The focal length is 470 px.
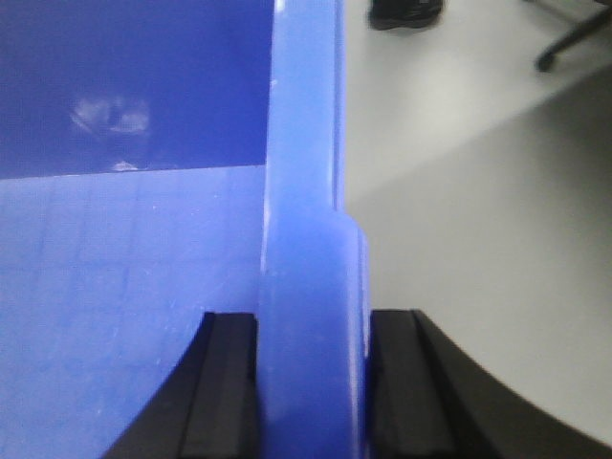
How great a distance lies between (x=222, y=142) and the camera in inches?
11.44

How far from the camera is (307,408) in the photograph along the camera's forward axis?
0.312 feet

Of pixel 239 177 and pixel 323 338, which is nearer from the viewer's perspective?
pixel 323 338

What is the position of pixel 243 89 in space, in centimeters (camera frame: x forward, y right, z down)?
(25.1, -3.2, -6.6)

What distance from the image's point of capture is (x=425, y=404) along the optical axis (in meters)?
0.084

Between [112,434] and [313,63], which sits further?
[112,434]

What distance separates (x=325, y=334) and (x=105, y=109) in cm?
22.4

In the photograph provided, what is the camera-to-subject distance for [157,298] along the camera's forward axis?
0.275 metres

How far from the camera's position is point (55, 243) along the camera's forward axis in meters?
0.297

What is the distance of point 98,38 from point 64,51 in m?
0.019

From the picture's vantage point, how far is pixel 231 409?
0.265 feet

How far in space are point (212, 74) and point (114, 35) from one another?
47 mm

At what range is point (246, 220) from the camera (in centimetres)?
30.0

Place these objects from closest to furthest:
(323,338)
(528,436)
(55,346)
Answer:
(528,436) → (323,338) → (55,346)

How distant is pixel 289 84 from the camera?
11.1 centimetres

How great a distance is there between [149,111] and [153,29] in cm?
6.7

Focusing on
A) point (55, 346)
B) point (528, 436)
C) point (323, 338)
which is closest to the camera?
point (528, 436)

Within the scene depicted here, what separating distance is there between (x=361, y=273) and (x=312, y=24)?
69 mm

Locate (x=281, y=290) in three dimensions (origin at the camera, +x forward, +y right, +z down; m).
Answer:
(0.108, -0.005, 0.018)

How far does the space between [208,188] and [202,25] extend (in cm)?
12.0

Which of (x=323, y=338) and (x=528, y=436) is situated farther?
(x=323, y=338)

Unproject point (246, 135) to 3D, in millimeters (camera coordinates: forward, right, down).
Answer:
(294, -35, -49)

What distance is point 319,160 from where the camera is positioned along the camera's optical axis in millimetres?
104
